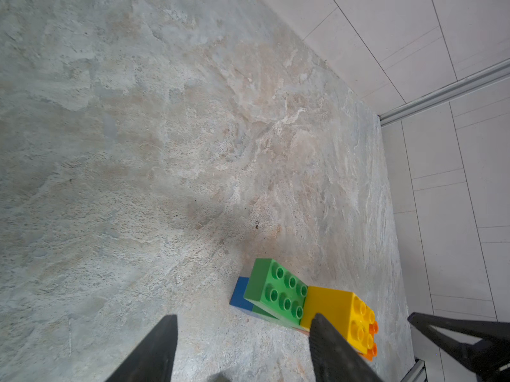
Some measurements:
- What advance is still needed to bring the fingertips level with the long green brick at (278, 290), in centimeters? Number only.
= 5.3
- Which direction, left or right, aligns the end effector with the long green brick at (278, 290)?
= right
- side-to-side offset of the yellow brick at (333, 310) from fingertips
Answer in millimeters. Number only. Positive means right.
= +68
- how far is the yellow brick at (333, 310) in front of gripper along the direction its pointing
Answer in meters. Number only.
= 0.047
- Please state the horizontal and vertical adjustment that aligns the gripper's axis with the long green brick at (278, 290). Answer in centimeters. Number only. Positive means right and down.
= +2.6, +4.1
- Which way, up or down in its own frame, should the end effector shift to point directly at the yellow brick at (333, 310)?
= down
